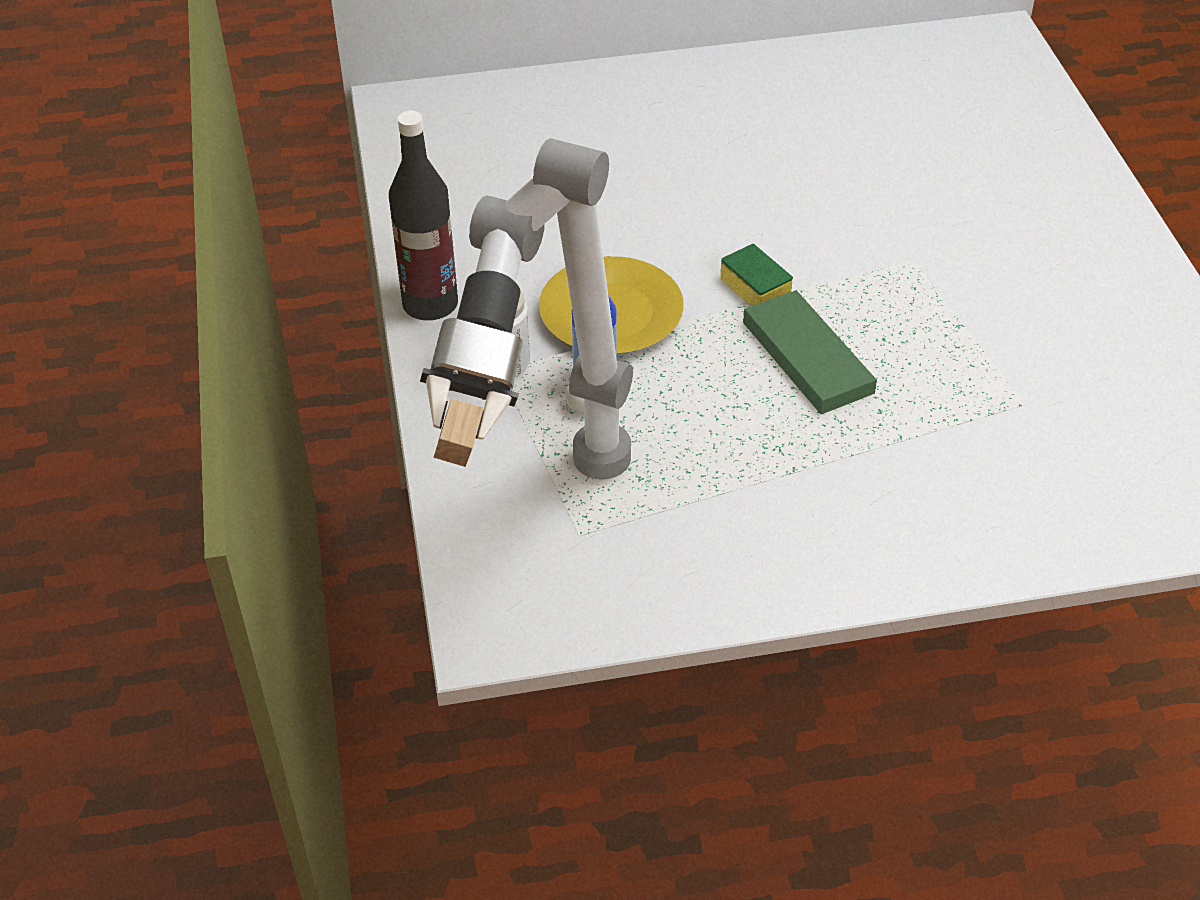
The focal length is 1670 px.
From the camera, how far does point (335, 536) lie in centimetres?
321.3

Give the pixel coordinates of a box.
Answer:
(809, 352)

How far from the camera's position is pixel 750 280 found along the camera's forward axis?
222.8cm

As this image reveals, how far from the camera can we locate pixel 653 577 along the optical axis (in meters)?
1.933

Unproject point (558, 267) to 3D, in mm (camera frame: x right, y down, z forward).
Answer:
(-57, -253, 2309)

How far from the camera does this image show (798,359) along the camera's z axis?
2.140 metres

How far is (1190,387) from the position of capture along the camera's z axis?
2.138 metres

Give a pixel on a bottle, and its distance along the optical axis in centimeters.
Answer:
(422, 228), 212.2 centimeters

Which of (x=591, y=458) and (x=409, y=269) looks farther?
(x=409, y=269)

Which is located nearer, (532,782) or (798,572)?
(798,572)

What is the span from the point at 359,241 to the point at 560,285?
64.98 inches

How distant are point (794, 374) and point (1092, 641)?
1186mm

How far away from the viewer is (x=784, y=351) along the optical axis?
2150 millimetres

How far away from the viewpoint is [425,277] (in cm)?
218.2

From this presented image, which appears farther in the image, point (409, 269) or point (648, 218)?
point (648, 218)

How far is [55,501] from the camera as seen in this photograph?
3.281 metres

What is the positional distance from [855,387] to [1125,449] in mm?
340

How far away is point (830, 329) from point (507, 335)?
695 mm

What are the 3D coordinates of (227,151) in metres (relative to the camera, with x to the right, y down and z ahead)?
(-0.514, -0.412, 2.304)
